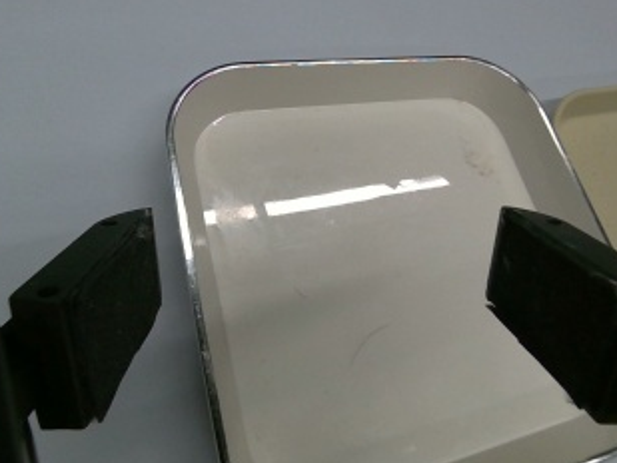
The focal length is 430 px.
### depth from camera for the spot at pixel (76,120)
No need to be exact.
15 centimeters or so.

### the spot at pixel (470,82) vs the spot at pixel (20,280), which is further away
The spot at pixel (470,82).

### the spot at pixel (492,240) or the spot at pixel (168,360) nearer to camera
The spot at pixel (168,360) sits closer.

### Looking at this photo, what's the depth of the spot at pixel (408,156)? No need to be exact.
Roughly 17 centimeters.

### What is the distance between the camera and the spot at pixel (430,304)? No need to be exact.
15 centimeters.

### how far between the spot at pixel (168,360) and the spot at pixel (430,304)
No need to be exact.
Roughly 9 centimeters in a straight line.

